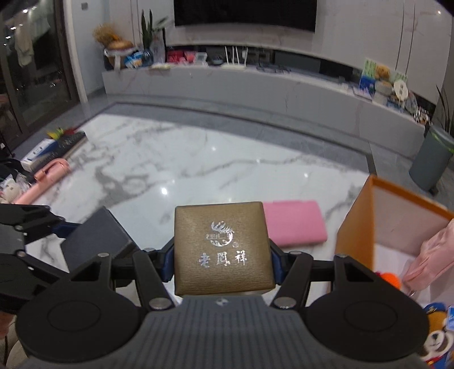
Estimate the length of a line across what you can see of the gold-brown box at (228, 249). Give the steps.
Physical size ≈ 5.1 cm
Edge pixels: (174, 252), (269, 247)
Size in pixels = √((269 - 174)² + (252 - 247)²) = 95 px
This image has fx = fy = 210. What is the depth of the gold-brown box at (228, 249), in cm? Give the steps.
Distance = focal length · physical size / size in pixels = 210 · 5.1 / 95 = 11.3 cm
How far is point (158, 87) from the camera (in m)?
1.812
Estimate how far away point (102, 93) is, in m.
2.195
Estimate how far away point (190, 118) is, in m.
1.486
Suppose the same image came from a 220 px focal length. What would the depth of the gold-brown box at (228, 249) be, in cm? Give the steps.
Distance = focal length · physical size / size in pixels = 220 · 5.1 / 95 = 11.8 cm
